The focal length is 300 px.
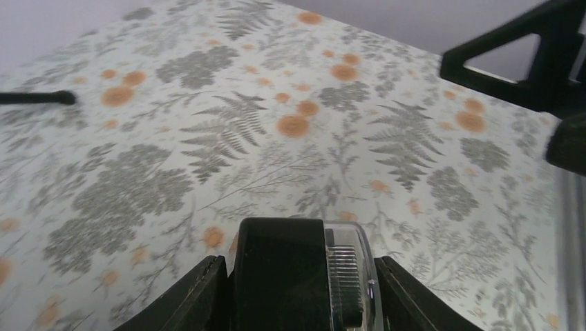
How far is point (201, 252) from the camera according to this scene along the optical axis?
10.92 inches

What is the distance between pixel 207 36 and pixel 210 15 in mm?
70

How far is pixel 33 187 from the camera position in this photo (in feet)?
1.002

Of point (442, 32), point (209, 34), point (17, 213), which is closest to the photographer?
point (17, 213)

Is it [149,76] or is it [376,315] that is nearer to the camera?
[376,315]

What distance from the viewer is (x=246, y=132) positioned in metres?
0.374

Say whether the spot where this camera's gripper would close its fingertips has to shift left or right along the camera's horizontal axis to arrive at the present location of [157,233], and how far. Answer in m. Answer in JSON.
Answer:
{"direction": "left", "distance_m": 0.133}

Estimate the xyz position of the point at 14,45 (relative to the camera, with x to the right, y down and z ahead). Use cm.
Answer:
(-38.4, -16.4, 40.7)

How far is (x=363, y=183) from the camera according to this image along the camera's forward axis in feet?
1.113

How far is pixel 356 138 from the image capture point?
0.382 metres

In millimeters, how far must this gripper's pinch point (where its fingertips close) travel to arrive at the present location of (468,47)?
158

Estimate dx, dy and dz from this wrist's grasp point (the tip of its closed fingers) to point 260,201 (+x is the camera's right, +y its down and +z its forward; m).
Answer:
(-0.037, 0.005, 0.221)

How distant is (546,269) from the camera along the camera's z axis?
0.292m

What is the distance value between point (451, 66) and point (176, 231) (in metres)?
0.265

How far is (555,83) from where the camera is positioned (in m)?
0.181

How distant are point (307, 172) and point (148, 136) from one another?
0.645ft

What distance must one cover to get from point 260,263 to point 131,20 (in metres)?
0.587

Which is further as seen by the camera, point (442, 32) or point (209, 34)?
point (442, 32)

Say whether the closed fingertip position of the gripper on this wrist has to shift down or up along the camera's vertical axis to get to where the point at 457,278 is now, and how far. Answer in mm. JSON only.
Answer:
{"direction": "down", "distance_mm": 73}

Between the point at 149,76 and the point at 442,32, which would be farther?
the point at 442,32

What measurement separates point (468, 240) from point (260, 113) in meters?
0.282

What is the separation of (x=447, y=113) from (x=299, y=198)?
26.2 centimetres

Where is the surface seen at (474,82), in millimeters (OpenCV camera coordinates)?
(110, -50, 180)

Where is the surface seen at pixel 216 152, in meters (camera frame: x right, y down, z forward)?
(-0.091, -0.015, 0.351)

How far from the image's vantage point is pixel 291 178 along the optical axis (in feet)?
1.103

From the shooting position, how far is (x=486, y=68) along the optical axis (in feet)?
1.704

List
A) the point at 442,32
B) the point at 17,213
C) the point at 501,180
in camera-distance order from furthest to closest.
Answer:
the point at 442,32 > the point at 501,180 > the point at 17,213
